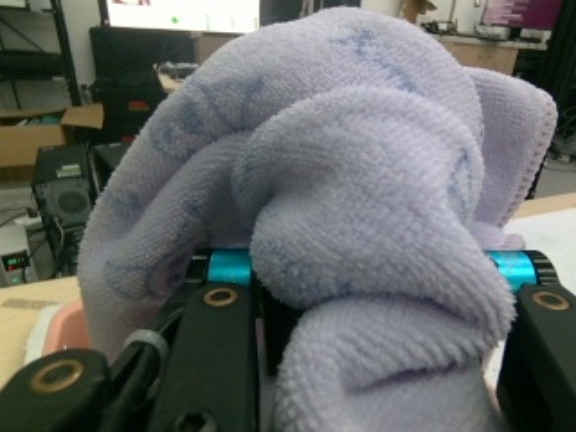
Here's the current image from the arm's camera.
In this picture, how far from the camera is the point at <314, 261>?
64 mm

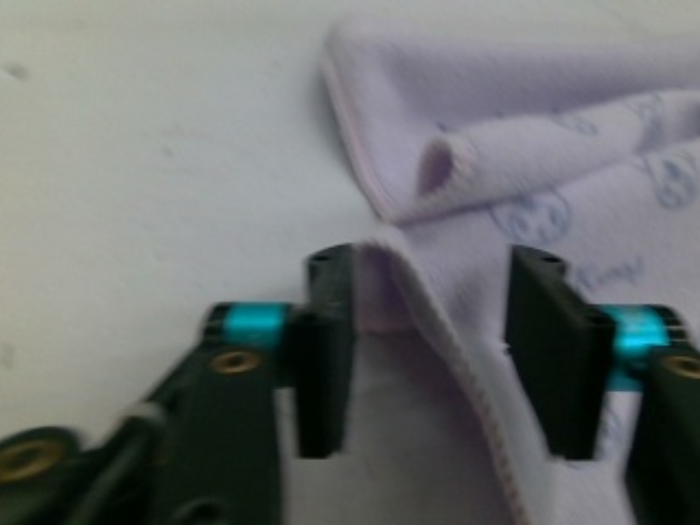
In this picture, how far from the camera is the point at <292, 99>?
177 mm

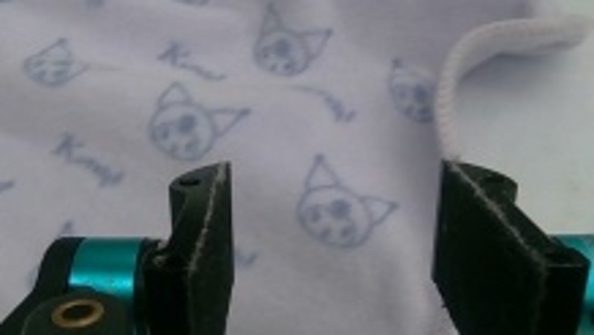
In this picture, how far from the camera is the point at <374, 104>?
202 mm

